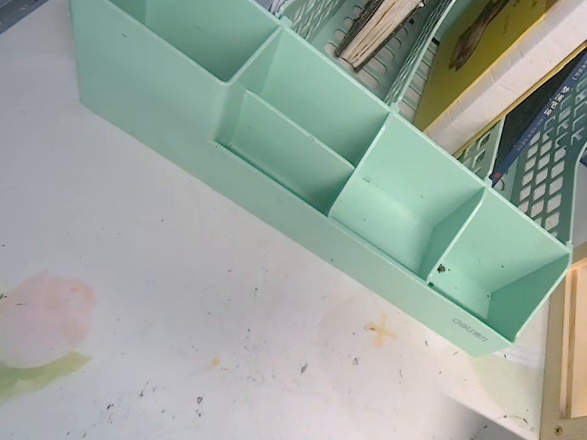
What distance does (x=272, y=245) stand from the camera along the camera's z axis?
1.009 feet

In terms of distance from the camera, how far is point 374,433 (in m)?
0.273

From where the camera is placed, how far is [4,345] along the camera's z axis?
0.813ft

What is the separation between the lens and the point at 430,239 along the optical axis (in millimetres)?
313

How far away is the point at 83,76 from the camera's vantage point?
0.948ft

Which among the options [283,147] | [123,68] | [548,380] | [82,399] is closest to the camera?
[82,399]

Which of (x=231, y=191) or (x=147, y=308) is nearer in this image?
(x=147, y=308)

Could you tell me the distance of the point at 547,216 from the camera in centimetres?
31.7

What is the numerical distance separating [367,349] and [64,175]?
0.684 feet

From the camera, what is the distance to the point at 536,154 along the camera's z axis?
398 mm

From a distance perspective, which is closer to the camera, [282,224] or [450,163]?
[450,163]

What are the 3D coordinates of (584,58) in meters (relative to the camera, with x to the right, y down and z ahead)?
(0.198, -0.105, 0.255)

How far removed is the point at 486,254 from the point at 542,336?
4.28 inches

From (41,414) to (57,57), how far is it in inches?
7.98

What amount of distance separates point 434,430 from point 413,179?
0.168 metres

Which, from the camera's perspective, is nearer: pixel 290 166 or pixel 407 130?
pixel 407 130

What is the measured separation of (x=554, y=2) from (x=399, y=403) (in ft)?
0.882

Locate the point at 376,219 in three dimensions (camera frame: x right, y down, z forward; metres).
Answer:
(0.063, 0.000, 0.311)

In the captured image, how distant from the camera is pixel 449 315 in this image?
0.292 m

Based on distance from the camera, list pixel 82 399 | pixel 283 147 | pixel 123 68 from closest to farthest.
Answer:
1. pixel 82 399
2. pixel 123 68
3. pixel 283 147

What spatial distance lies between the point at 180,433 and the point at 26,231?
130 mm

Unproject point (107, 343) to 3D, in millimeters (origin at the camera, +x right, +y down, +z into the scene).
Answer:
(-92, 61, 259)

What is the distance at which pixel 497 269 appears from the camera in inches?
12.62
